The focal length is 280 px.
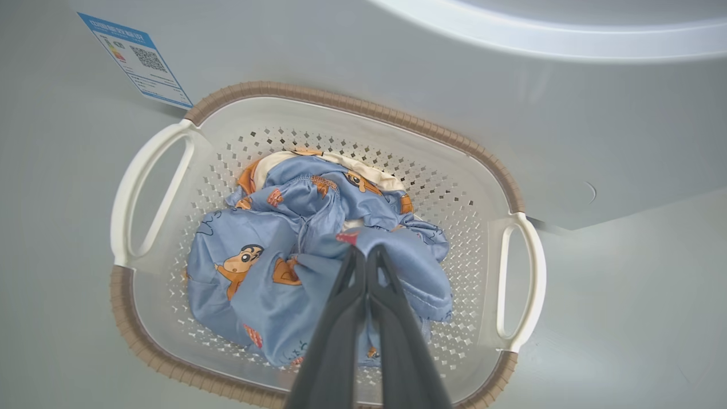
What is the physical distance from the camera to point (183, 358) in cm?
16.6

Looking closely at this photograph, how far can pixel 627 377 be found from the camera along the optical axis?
1.255 feet

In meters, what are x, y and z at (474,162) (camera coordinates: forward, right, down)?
(0.226, 0.090, -0.034)

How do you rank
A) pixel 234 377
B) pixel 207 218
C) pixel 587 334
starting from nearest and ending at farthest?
pixel 234 377 < pixel 207 218 < pixel 587 334

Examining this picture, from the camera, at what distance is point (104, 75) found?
326mm

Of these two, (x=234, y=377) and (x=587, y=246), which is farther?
(x=587, y=246)

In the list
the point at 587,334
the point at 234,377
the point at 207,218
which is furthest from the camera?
the point at 587,334

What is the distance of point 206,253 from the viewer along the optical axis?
0.744 feet

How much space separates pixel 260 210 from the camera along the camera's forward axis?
0.257 meters

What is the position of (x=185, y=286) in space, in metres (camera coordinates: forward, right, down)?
(0.221, -0.145, 0.067)

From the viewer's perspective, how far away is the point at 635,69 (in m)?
0.155

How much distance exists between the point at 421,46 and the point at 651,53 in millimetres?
124

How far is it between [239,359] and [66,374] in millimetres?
217

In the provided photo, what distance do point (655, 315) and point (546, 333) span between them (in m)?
0.244

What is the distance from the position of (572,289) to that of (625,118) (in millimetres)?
293

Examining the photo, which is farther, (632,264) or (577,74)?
(632,264)

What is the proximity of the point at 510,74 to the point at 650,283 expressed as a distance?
51.0 cm

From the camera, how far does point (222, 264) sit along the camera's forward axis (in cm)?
22.5

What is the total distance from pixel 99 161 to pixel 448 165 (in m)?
0.387

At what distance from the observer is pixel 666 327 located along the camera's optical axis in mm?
428

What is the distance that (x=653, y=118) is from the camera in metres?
0.186

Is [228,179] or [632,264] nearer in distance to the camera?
[228,179]

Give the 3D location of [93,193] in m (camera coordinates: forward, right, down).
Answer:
(0.304, -0.306, -0.012)
